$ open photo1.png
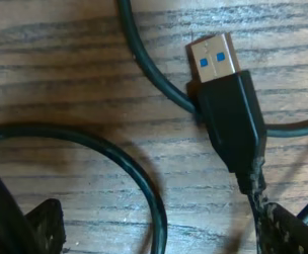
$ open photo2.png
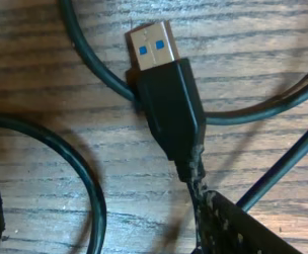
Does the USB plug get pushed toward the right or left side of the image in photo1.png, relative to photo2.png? Right.
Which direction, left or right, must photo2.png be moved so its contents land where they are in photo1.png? Right.
